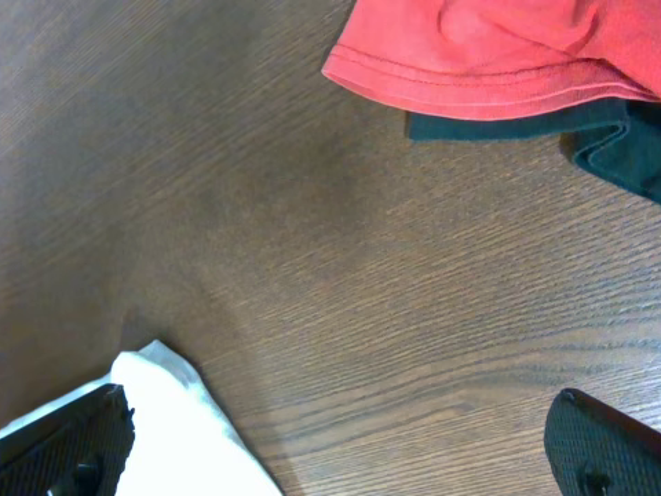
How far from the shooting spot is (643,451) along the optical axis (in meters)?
0.066

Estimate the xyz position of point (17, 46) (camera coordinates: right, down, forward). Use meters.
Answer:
(-0.234, -0.151, 0.334)

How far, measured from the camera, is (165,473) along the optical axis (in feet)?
0.969

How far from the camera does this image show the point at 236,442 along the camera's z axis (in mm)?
272

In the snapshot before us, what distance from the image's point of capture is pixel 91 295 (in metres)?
0.315

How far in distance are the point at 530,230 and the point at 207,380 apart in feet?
0.676

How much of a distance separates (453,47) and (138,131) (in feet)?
0.663

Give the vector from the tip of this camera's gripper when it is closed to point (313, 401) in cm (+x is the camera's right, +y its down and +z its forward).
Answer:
(-1.1, 5.2, 15.6)

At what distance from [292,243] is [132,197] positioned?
0.122m

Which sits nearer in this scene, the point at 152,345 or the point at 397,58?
the point at 397,58

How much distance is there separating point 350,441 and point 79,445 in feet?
0.621

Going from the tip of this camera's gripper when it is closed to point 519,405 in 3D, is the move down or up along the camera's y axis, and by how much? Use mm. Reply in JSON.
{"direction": "down", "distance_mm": 40}

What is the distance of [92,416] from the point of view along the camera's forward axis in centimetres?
8.1

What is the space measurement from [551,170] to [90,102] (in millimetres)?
293

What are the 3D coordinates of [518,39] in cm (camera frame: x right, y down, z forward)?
(8.4, -9.3, 19.6)

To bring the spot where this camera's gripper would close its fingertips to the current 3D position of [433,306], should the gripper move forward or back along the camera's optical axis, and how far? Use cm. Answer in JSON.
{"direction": "forward", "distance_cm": 12.8}

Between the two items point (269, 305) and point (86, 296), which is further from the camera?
point (86, 296)

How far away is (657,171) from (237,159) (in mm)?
208

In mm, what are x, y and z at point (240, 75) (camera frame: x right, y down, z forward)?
(-52, -101, 260)

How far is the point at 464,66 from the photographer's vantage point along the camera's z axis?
206 mm

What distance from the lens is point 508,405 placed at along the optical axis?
8.30 inches

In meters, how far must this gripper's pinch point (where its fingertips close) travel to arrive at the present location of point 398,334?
0.140

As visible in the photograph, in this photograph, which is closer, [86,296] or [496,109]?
[496,109]

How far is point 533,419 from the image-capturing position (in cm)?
20.7

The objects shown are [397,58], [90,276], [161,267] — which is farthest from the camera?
[90,276]

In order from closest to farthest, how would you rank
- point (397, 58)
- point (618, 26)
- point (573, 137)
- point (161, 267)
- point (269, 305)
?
point (618, 26) → point (573, 137) → point (397, 58) → point (269, 305) → point (161, 267)

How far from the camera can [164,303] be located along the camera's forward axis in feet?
0.950
